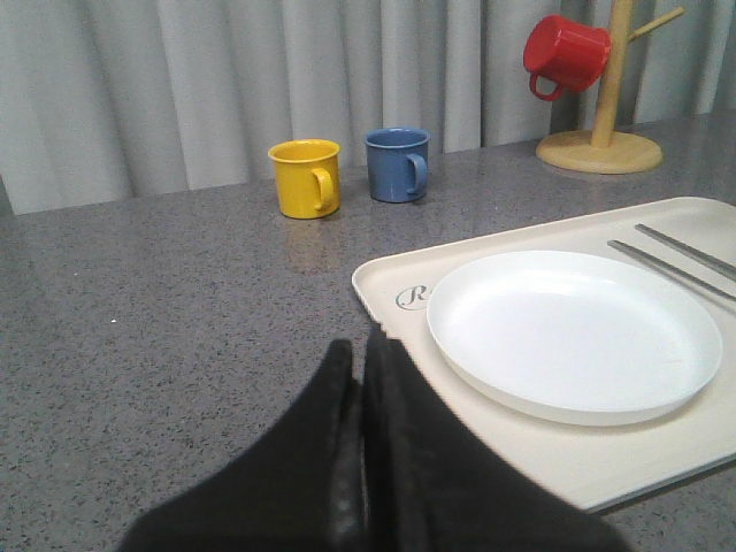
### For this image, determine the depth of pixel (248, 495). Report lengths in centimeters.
6.4 centimeters.

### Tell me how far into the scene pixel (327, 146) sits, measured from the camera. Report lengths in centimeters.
61.9 centimeters.

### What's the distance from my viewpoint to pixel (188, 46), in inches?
24.9 inches.

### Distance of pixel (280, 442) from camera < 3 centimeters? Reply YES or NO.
NO.

